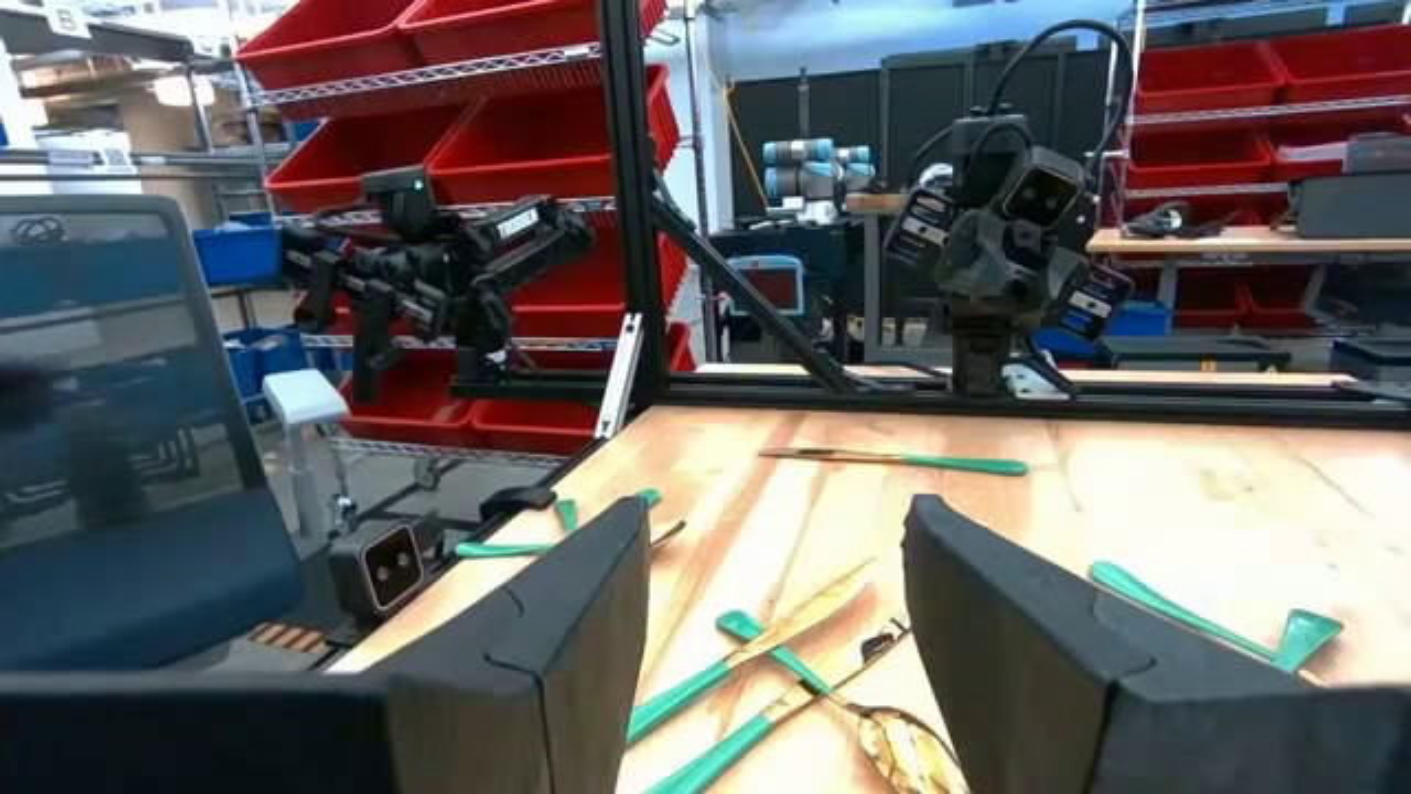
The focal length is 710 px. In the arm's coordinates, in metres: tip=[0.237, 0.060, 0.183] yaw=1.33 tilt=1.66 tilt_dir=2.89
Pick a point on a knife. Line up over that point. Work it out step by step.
Knife: at (849, 660)
Where the gripper would land: below the image
Gap right in the image ≈ 0.048 m
Gap up in the image ≈ 0.226 m
Image right, in the arm's axes = (cos(yaw), sin(yaw)) = (cos(1.33), sin(1.33)) = (0.238, 0.971)
Image up, in the arm's axes = (-sin(yaw), cos(yaw)) = (-0.971, 0.238)
Move = gap right × image right + gap up × image up = 0.048 × (0.238, 0.971) + 0.226 × (-0.971, 0.238) = (-0.208, 0.100) m
Goal = tip + move = (0.237, 0.060) + (-0.208, 0.100) = (0.029, 0.160) m
Distance to move = √((-0.208)² + 0.100²) = 0.231 m
Lined up to begin with (within 0.02 m)? 0.231 ≥ 0.02, so no
